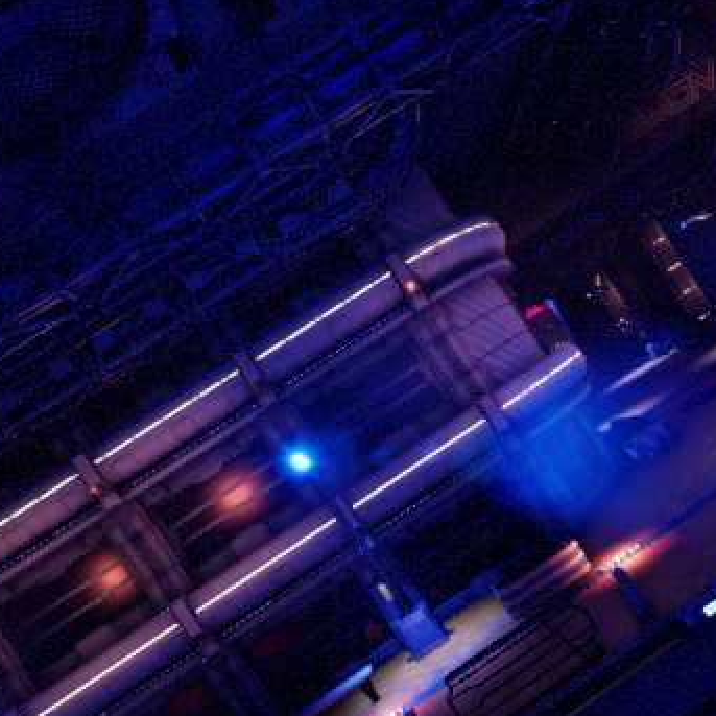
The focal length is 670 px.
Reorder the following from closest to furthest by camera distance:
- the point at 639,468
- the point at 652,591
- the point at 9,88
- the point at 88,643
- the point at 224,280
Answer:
1. the point at 9,88
2. the point at 652,591
3. the point at 224,280
4. the point at 88,643
5. the point at 639,468

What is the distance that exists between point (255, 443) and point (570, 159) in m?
17.2

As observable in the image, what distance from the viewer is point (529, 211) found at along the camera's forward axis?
91.8 ft

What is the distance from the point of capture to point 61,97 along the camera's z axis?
10.9 meters

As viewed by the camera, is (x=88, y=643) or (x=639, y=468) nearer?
(x=88, y=643)

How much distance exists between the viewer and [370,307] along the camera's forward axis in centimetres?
1844

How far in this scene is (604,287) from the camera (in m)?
44.6

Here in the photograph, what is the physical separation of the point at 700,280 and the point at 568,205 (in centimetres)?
1295

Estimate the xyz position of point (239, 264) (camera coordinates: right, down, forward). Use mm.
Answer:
(-2707, -2047, 16314)

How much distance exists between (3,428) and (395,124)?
1156 centimetres

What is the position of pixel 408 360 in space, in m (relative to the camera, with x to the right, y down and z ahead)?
(1.51, 0.18, 19.42)

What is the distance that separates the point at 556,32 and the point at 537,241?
39.0 ft

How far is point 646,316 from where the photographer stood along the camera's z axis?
45.2 metres

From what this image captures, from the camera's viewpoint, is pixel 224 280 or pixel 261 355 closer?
pixel 224 280

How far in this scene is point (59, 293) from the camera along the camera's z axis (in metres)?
11.5

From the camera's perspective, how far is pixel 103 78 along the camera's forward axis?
35.4ft

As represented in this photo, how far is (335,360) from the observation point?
727 inches

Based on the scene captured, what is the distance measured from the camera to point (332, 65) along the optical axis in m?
12.4

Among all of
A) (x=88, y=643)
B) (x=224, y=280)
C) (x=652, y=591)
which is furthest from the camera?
(x=88, y=643)

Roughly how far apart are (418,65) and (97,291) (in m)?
6.65

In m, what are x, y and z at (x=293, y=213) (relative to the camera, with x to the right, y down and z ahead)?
(-1.42, -3.18, 16.26)

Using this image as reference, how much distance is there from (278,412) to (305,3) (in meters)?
10.2
